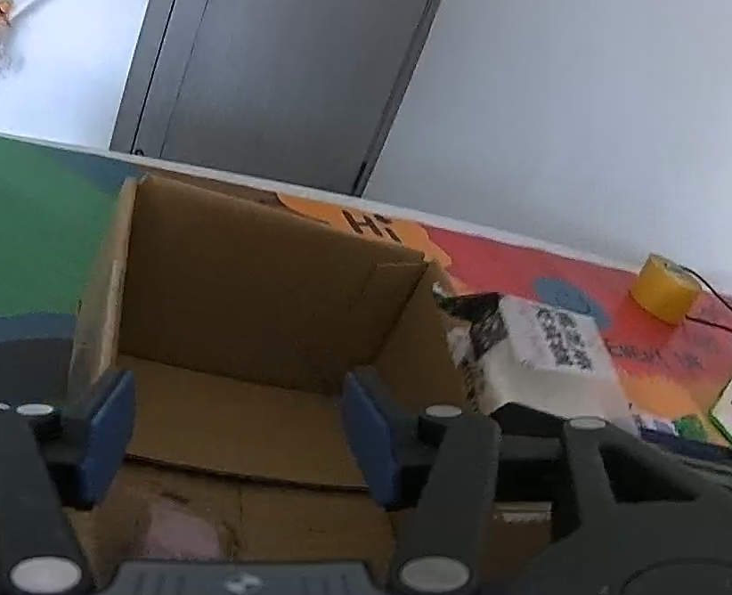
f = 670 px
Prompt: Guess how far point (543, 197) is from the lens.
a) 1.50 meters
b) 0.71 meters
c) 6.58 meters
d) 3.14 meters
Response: a

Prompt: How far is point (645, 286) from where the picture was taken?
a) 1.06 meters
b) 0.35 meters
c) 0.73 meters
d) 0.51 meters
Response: c

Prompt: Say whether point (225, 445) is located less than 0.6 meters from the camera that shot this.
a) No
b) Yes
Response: b

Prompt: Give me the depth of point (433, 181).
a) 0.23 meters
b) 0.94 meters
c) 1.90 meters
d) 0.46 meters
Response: c

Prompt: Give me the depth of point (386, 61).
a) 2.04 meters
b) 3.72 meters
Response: a

